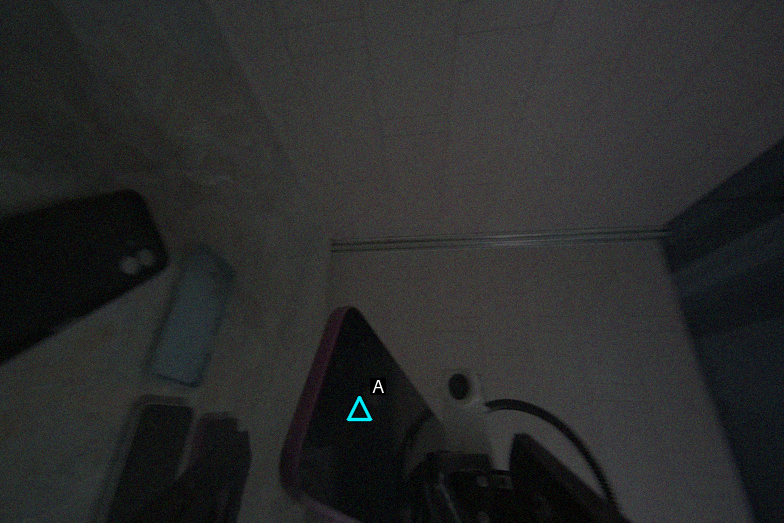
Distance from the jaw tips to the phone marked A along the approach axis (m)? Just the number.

0.038

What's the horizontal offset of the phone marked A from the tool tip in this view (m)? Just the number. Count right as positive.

-0.008

